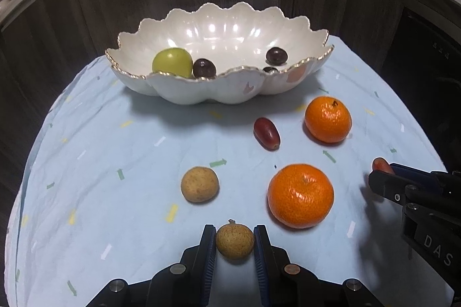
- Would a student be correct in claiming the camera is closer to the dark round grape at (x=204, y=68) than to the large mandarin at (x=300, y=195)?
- no
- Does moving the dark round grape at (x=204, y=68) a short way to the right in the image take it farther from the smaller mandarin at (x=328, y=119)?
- no
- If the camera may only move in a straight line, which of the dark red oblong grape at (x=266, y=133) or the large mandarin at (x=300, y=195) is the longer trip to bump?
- the dark red oblong grape
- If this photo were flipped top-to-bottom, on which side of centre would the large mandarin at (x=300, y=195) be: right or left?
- right
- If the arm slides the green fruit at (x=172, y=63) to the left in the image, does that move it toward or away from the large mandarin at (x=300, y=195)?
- away from
